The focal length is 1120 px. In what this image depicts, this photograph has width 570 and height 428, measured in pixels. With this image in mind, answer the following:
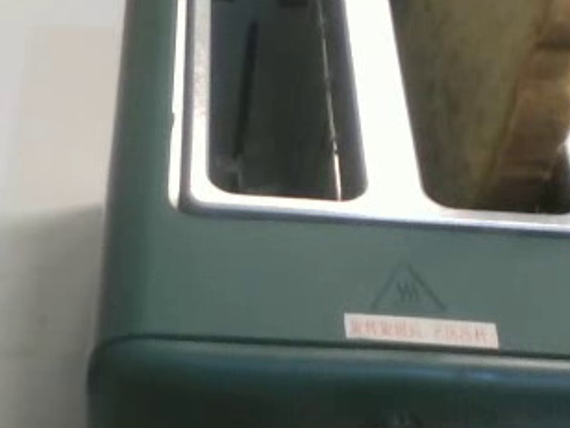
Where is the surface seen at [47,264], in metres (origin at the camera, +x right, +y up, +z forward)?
(-0.095, -0.020, 0.442)

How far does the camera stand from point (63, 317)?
0.42 metres

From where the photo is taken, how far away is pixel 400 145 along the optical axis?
258 mm

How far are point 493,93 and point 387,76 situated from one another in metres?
0.03

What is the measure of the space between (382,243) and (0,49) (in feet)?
1.18

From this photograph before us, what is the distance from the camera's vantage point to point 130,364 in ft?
0.69

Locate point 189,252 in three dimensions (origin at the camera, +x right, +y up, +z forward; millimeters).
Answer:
(-19, -8, 227)

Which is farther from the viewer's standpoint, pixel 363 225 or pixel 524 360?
pixel 363 225

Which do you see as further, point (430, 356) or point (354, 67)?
point (354, 67)

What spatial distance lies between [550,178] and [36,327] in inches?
8.67

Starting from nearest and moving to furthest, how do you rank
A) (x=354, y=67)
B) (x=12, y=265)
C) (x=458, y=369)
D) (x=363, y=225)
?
(x=458, y=369)
(x=363, y=225)
(x=354, y=67)
(x=12, y=265)

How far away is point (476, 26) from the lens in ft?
0.93

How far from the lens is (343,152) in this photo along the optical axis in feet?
0.90

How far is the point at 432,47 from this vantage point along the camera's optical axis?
308 mm

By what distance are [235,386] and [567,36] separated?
0.343 feet

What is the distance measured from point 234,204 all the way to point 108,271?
3.1cm

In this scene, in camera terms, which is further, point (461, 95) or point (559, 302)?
point (461, 95)

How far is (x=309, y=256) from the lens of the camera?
23.0 centimetres

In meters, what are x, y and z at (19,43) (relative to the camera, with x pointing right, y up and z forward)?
(-0.131, 0.084, 0.552)

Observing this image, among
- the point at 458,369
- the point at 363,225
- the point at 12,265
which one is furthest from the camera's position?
the point at 12,265

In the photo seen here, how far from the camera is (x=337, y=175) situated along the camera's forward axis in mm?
274

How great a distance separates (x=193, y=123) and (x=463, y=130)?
0.07 m

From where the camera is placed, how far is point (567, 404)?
219 millimetres
